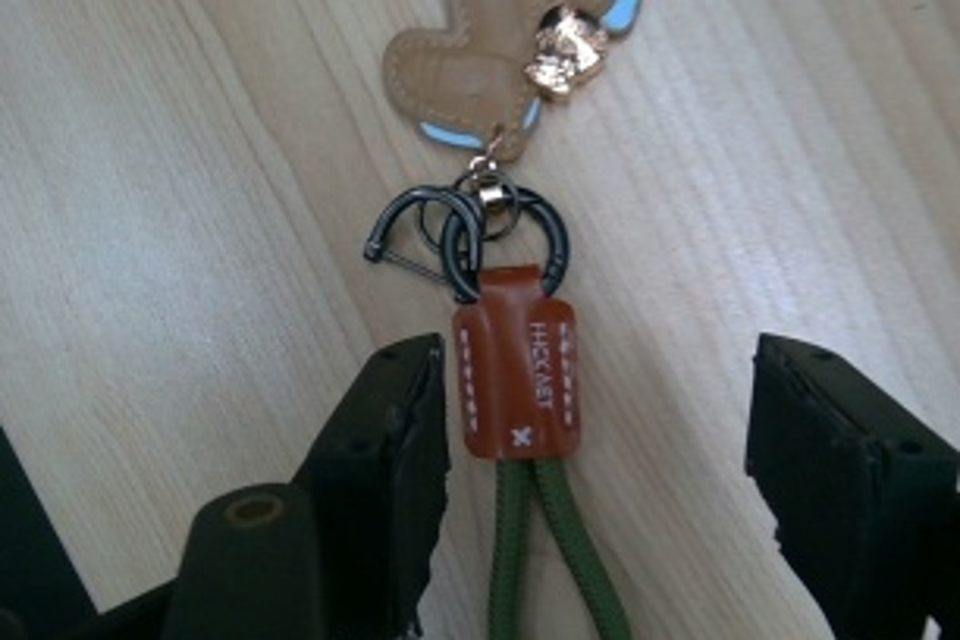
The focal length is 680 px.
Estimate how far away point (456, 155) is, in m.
0.149
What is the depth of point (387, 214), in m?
0.145
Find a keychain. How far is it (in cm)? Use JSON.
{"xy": [475, 73], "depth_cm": 14.5}
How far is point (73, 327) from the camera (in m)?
0.156
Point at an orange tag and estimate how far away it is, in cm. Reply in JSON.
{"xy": [512, 327], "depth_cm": 13.9}
